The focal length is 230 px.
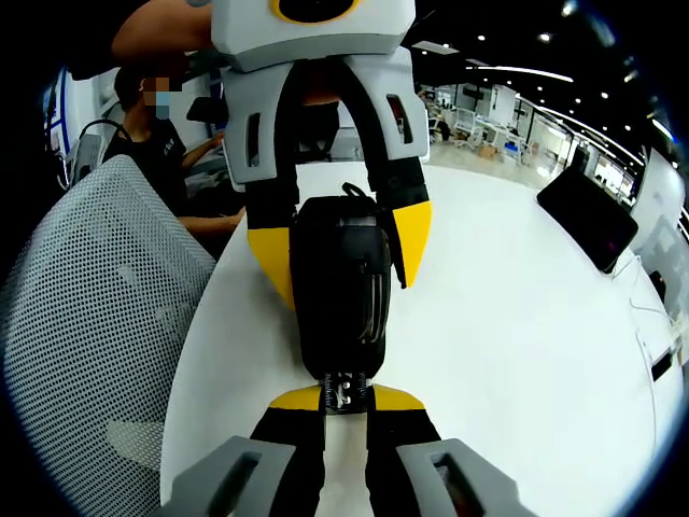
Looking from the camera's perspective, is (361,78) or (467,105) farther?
(467,105)

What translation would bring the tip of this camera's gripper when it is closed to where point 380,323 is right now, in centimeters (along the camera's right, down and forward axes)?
(1.1, -3.9, -2.4)

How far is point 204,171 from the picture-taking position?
0.794 m

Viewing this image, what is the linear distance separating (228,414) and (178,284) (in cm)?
13.4

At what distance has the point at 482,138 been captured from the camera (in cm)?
291.0

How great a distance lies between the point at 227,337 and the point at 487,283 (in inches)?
8.95

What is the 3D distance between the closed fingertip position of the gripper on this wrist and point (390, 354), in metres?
0.031

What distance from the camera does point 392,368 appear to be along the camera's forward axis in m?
0.135

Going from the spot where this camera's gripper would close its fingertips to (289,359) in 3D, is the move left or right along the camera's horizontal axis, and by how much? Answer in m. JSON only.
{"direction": "left", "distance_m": 0.043}

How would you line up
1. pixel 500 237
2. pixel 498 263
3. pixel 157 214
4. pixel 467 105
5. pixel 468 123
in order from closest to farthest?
pixel 157 214 < pixel 498 263 < pixel 500 237 < pixel 468 123 < pixel 467 105

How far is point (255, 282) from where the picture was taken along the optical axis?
0.189 m

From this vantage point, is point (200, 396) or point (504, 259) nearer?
point (200, 396)

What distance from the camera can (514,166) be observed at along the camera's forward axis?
2764 millimetres

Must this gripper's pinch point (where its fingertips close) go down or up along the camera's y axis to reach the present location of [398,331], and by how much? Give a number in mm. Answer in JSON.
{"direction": "up", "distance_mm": 20}

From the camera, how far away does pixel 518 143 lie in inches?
109.08

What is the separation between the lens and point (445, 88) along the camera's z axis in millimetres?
3466

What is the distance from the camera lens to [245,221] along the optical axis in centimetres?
26.5

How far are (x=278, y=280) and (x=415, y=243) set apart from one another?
0.072m

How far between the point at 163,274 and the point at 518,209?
19.90 inches

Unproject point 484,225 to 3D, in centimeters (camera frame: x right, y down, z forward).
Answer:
(18.2, -6.2, 25.7)

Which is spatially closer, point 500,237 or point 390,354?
point 390,354

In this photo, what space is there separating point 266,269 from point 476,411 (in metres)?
0.153

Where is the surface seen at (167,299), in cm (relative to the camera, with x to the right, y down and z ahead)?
(-16.7, 2.5, 16.3)

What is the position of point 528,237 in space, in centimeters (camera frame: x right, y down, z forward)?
(25.7, -5.0, 24.7)

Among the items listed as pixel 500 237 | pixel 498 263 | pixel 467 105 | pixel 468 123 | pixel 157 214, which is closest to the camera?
pixel 157 214

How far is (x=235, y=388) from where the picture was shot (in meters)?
0.123

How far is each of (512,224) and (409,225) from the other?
270 millimetres
